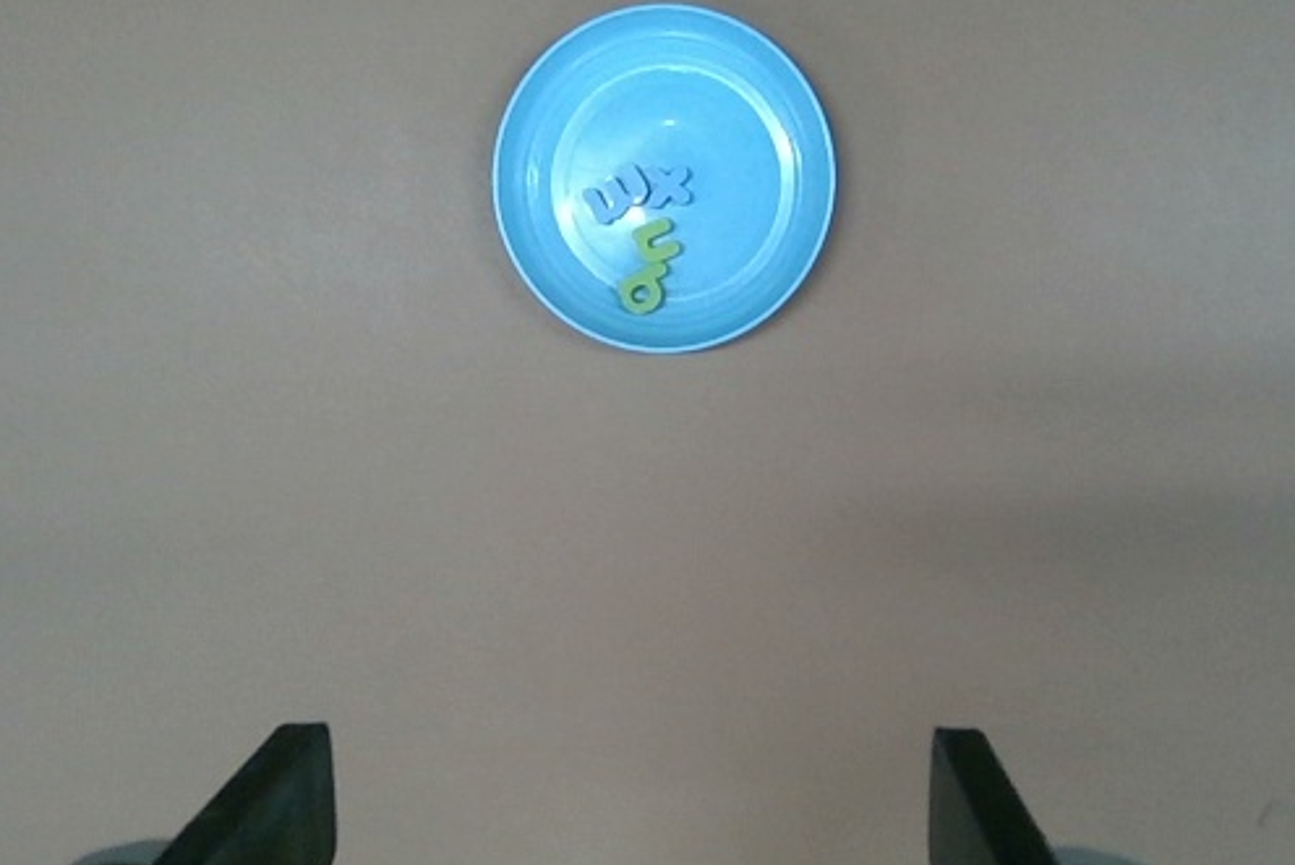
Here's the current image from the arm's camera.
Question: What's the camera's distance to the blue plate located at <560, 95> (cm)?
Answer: Around 59.2 cm.

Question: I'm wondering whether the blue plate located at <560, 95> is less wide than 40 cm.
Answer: Yes

